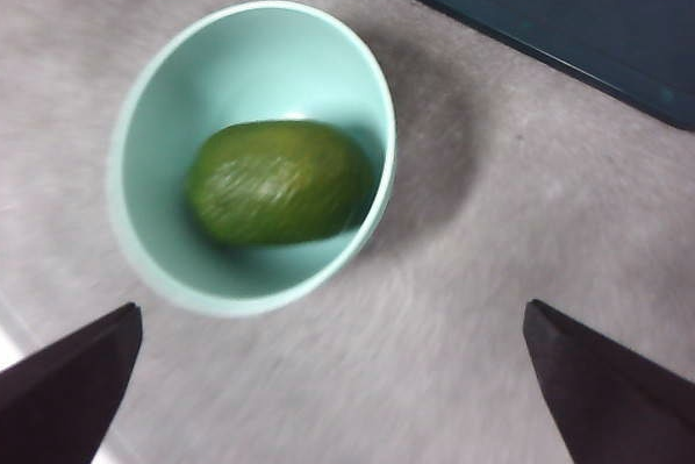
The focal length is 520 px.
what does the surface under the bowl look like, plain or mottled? mottled grey
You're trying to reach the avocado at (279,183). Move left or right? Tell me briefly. Hmm, left.
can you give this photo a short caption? green fruit in a pastel bowl
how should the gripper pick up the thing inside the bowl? come down from above and squeeze gently around its sides so it doesn't bruise or slip.
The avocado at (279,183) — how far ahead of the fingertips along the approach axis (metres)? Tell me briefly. Close to 0.079 m.
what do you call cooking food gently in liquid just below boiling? simmering
